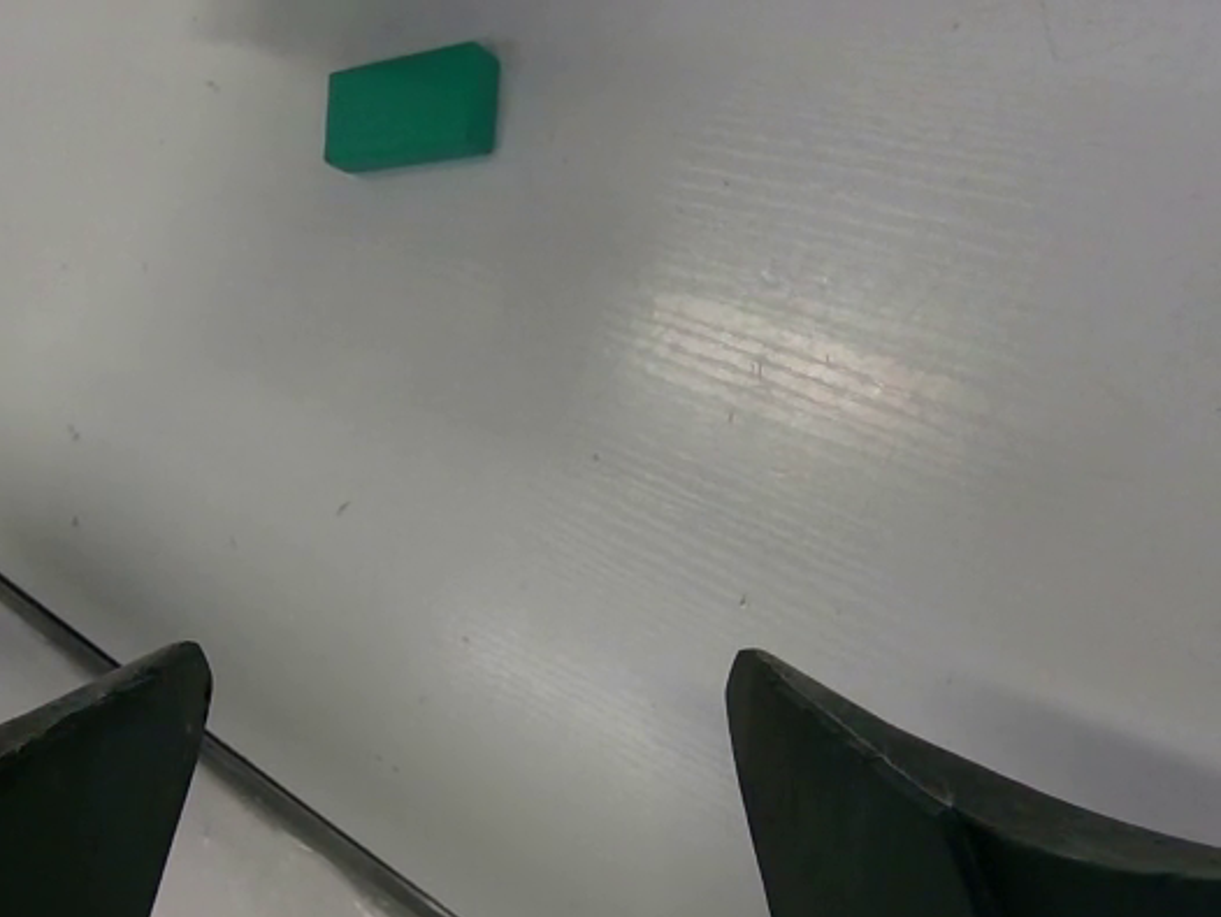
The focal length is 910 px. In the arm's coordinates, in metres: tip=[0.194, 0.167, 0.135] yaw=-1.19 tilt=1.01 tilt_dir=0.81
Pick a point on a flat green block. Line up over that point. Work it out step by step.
Flat green block: at (412, 107)
Where the gripper would land: (724, 622)
Gap right in the picture ≈ -0.092 m
Gap up in the picture ≈ 0.157 m
Picture right, in the arm's axes = (cos(yaw), sin(yaw)) = (cos(-1.19), sin(-1.19)) = (0.372, -0.928)
Picture up, in the arm's axes = (-sin(yaw), cos(yaw)) = (0.928, 0.372)
Move = gap right × picture right + gap up × picture up = -0.092 × (0.372, -0.928) + 0.157 × (0.928, 0.372) = (0.111, 0.144) m
New position = tip + move = (0.194, 0.167) + (0.111, 0.144) = (0.305, 0.311) m
Length of the move = √(0.111² + 0.144²) = 0.182 m
Lined up to begin with (within 0.02 m)? 0.182 ≥ 0.02, so no
